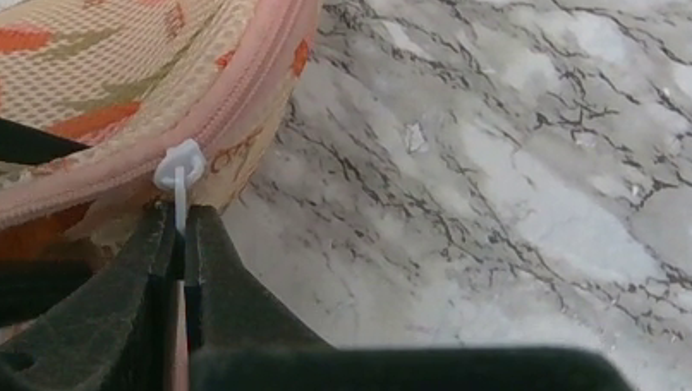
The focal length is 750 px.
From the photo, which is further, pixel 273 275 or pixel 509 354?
pixel 273 275

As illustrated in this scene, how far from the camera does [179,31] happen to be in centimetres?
15.6

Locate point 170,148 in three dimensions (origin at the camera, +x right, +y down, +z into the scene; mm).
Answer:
(-32, -8, 132)

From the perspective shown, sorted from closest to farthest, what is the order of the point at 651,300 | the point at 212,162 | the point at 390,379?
1. the point at 390,379
2. the point at 212,162
3. the point at 651,300

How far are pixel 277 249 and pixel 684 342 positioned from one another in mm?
132

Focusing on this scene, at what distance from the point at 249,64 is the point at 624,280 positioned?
168 millimetres

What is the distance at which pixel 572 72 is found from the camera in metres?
0.270

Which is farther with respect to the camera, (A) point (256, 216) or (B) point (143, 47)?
(A) point (256, 216)

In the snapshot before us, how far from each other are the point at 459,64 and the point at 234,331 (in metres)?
0.207

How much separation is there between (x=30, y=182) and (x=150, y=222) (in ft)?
0.079

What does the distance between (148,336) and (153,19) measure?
0.100 m

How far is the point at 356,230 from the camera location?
0.884 feet

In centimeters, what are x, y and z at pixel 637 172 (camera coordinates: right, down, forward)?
(9.5, -0.9, 26.5)

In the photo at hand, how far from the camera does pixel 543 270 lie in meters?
0.264

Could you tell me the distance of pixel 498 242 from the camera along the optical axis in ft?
0.872

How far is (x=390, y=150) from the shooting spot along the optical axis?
27.2 centimetres

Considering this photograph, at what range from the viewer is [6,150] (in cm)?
12.1

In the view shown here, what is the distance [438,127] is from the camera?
0.272 meters

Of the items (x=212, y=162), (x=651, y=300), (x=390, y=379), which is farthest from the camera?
(x=651, y=300)

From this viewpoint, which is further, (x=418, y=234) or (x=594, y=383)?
(x=418, y=234)

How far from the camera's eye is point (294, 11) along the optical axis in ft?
0.489

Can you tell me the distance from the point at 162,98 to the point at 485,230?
0.153 metres

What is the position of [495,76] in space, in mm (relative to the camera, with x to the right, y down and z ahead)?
(51, -43, 272)
